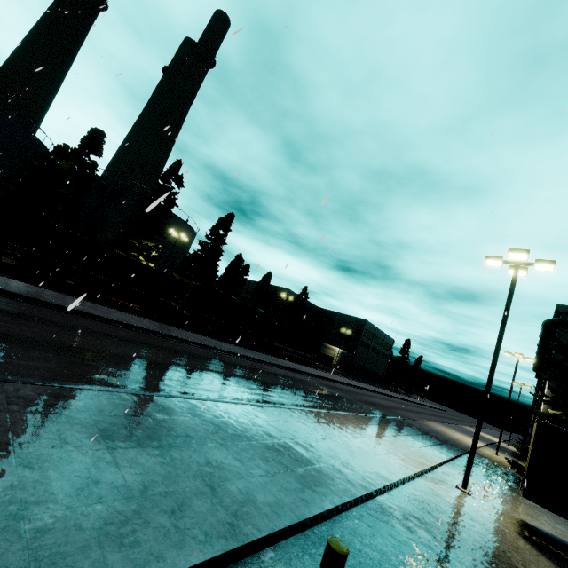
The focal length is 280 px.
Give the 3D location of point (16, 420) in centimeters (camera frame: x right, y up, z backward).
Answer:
(-436, -222, -462)

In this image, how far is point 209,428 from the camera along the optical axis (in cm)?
724

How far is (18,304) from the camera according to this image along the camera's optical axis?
13.2 m

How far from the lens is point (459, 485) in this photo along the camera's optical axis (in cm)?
1145

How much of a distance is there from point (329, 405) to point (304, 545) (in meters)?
15.3

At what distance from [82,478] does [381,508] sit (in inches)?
265

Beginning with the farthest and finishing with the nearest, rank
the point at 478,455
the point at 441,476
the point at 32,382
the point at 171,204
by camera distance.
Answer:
the point at 171,204, the point at 478,455, the point at 441,476, the point at 32,382

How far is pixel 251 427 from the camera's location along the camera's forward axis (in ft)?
27.9

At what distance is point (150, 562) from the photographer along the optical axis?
3.14m

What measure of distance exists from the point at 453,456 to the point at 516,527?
783 centimetres

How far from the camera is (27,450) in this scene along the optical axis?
407 centimetres

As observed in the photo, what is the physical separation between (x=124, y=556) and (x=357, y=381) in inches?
2343

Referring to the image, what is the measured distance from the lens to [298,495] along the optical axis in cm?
571

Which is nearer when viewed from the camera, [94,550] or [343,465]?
[94,550]

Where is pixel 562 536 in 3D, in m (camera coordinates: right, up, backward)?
(10.10, -9.16, -10.30)

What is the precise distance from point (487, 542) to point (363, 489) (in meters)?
3.62

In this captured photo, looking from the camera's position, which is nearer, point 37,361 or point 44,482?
point 44,482

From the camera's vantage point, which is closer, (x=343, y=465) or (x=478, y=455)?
(x=343, y=465)

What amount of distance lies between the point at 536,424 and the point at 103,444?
41.3 feet

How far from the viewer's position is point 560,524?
11.9m

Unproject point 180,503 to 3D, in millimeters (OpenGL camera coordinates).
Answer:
(-1532, -3254, -4207)

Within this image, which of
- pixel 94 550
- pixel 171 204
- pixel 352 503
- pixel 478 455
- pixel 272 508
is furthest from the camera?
pixel 171 204

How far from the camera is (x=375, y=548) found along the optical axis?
5.28 m
